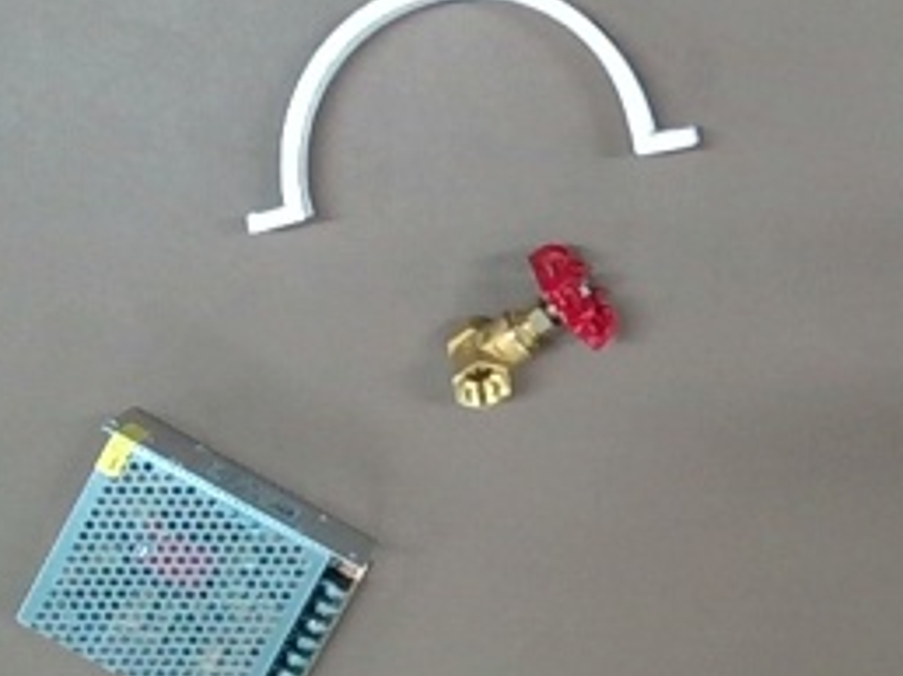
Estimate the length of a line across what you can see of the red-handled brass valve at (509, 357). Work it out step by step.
Real size ≈ 7.8 cm
Edges: (463, 404), (589, 278)
Size in pixels = sqrt((589 - 463)^2 + (404 - 278)^2) = 178 px
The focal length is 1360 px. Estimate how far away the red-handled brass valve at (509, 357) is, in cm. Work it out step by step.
Distance from the camera = focal length * real size / size in pixels = 1360 * 7.8 / 178 = 59.6 cm
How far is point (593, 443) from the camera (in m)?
0.623
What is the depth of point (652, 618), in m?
0.632
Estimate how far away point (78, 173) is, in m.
0.612
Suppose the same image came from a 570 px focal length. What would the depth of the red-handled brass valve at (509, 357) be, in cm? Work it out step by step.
Distance from the camera = focal length * real size / size in pixels = 570 * 7.8 / 178 = 25.0 cm
